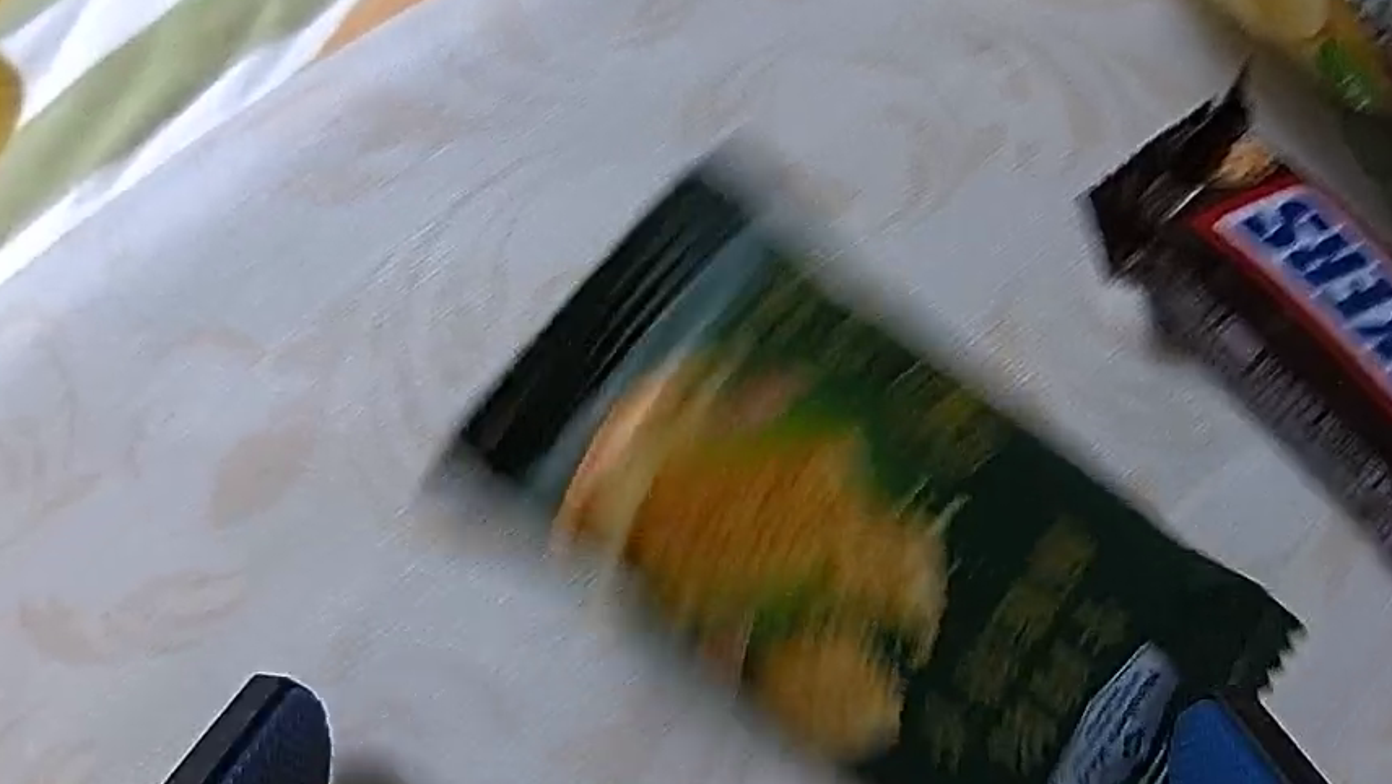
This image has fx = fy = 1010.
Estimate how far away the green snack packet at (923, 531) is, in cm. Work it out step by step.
True size ~ 4.6 cm
Edges: (771, 716), (1014, 422)
Size in the image = sqrt((1014 - 771)**2 + (716 - 422)**2) = 381 px
Depth = focal length * true size / size in the image = 1010 * 4.6 / 381 = 12.2 cm
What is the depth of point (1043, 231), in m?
0.13
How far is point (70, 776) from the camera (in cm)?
11.1
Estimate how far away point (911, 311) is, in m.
0.13
